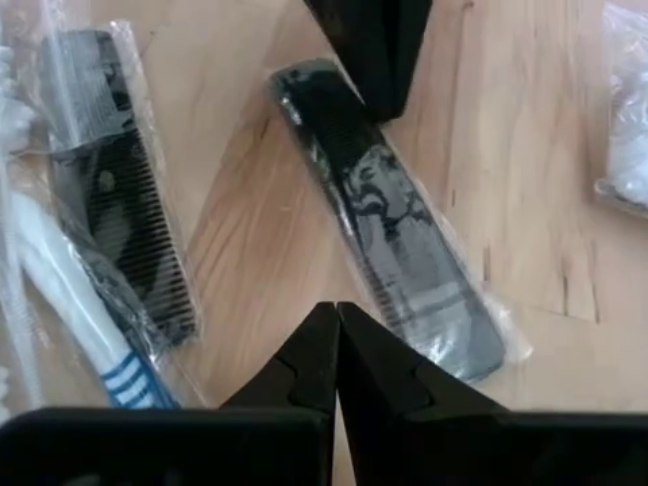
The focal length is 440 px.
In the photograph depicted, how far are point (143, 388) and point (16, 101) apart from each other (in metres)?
0.096

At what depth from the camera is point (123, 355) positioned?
0.109m

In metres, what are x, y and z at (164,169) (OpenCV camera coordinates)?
(-0.053, -0.024, 0.142)

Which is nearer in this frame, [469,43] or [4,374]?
[4,374]

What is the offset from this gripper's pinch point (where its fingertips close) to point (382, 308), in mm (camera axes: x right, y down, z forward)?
(14, 0, 23)

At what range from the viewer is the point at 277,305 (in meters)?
0.128

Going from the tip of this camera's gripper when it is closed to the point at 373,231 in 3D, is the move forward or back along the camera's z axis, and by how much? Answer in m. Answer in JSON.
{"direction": "forward", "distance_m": 0.034}

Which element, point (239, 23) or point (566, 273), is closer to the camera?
point (566, 273)

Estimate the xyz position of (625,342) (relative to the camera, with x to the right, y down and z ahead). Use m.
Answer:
(0.093, 0.031, 0.141)

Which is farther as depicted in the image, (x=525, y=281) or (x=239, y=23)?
(x=239, y=23)

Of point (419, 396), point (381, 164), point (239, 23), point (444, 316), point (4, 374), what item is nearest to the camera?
point (419, 396)

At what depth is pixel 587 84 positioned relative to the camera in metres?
0.191

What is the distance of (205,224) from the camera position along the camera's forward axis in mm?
136

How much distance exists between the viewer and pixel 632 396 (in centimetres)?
13.4

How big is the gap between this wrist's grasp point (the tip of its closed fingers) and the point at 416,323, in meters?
0.033

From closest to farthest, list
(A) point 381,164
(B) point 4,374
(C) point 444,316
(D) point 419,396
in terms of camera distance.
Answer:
(D) point 419,396 < (B) point 4,374 < (C) point 444,316 < (A) point 381,164

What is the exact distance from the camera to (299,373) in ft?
0.224

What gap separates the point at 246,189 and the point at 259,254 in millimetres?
24

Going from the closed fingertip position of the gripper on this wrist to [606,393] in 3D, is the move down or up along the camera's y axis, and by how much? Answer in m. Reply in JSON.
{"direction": "down", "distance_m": 0.025}

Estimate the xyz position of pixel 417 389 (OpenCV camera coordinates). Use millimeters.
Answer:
(13, 21, 64)

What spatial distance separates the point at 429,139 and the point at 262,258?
0.257 feet

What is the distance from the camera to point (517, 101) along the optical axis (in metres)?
0.180

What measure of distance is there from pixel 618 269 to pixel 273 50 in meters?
0.147

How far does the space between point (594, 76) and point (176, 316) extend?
195mm

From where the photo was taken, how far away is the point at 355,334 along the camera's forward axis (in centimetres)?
8.5

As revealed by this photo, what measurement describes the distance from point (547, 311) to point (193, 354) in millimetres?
108

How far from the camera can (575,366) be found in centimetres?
13.5
